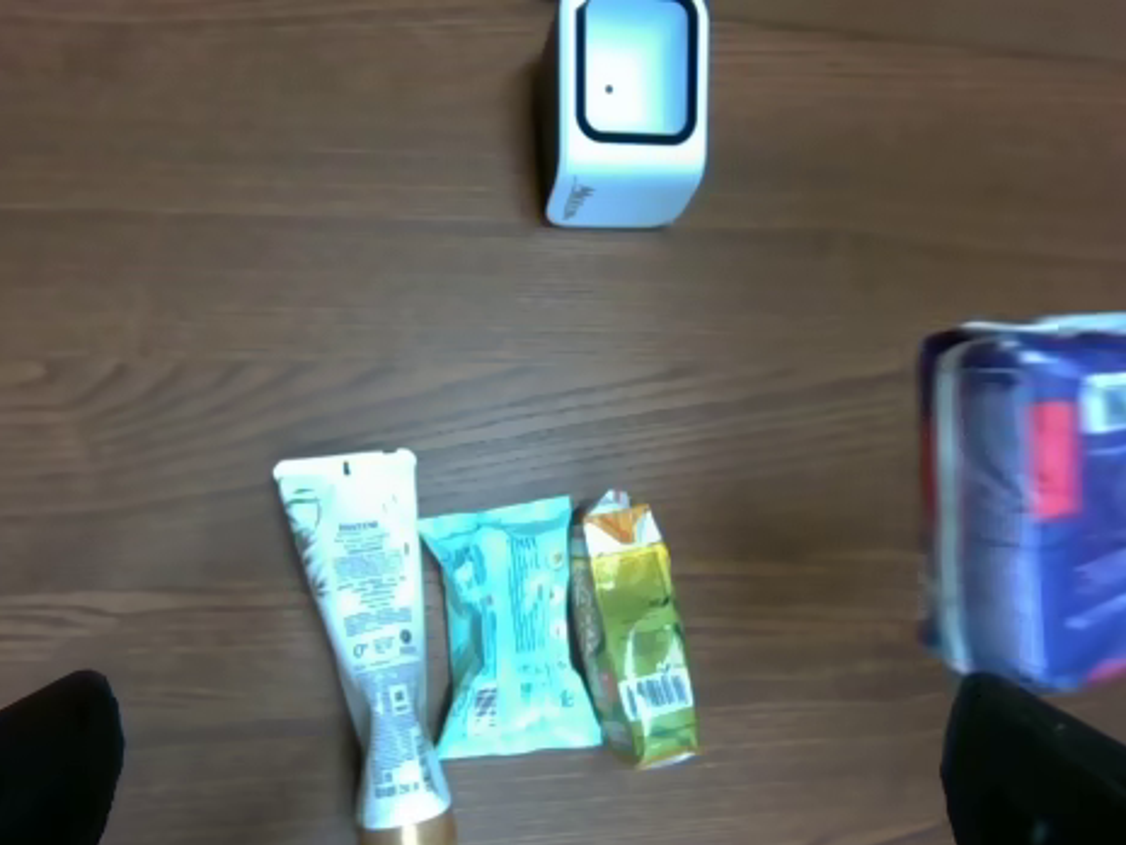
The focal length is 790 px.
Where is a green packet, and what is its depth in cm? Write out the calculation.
Position in the image: (621, 560)
Endpoints: (604, 498), (655, 767)
Size in pixels = sqrt((655 - 604)**2 + (767 - 498)**2) = 274 px
Physical size ~ 13.7 cm
Distance from the camera = focal length * physical size / size in pixels = 790 * 13.7 / 274 = 39.5 cm
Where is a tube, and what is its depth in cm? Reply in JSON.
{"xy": [352, 497], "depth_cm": 41.5}
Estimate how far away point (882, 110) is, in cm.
57.0
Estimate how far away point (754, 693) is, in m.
0.464
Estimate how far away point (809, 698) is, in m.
0.471
